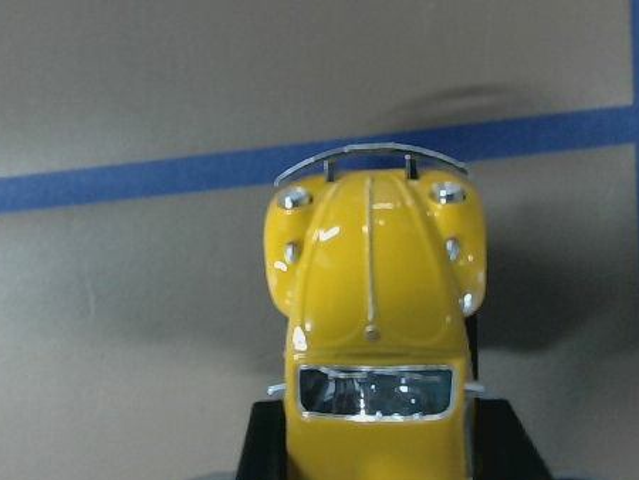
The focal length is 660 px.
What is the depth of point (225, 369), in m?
0.194
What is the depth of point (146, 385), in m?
0.197
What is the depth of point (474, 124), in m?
0.177
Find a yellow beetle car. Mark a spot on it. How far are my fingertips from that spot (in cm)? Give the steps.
Where the fingertips would meet: at (378, 443), depth ≈ 16.0 cm
Yellow beetle car: at (372, 250), depth ≈ 12.9 cm
Forward = object depth - fingertip depth = 12.9 - 16.0 = -3.1 cm
Right of the fingertips ≈ -0.4 cm
Down from the fingertips ≈ -4.9 cm
Distance = √(forward² + right² + down²) = √((-3.1)² + (-0.4)² + (-4.9)²) = 5.8 cm
